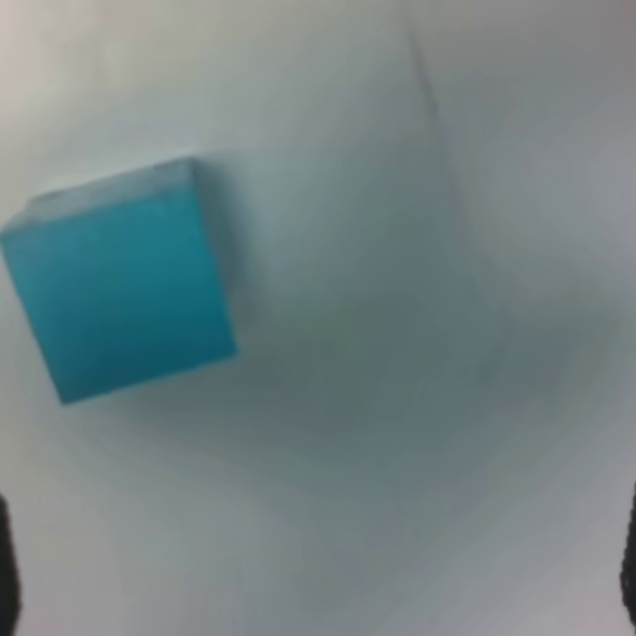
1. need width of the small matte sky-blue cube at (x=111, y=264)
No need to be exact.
4 cm.
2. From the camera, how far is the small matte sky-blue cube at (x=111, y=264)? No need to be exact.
16 cm.
